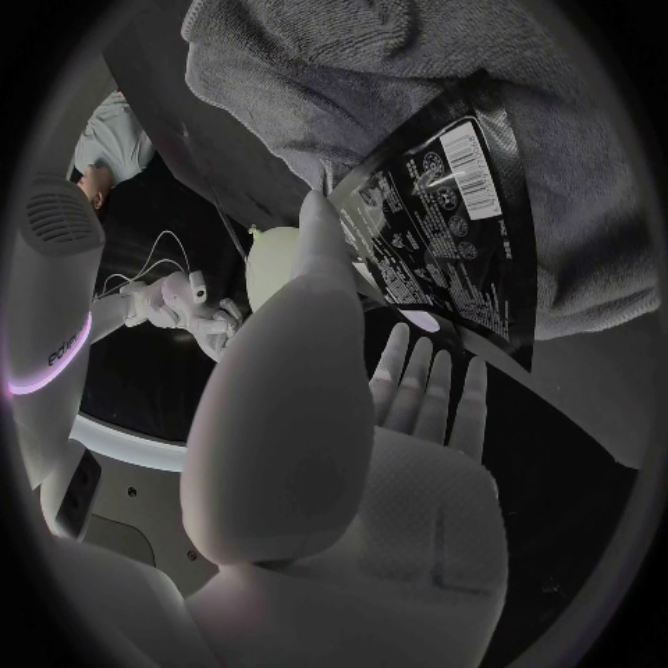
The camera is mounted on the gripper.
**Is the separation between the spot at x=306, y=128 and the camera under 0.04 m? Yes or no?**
No

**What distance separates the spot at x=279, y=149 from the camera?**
12.8 cm

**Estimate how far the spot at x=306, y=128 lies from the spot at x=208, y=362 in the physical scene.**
153.1 cm

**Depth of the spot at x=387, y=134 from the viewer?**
7.5 cm

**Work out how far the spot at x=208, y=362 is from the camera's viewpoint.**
124.8 cm

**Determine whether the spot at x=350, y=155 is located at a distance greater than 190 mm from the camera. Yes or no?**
No

